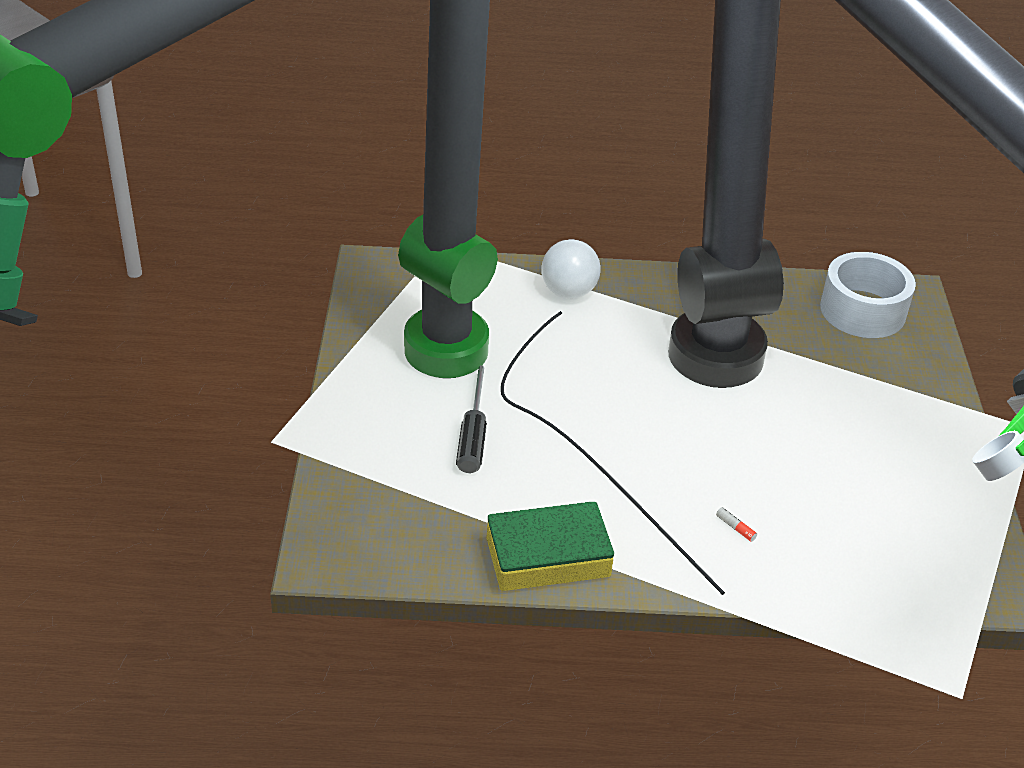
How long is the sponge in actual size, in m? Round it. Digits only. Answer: 0.1
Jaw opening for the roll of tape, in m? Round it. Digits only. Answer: 0.1
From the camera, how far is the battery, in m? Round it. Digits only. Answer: 1.4
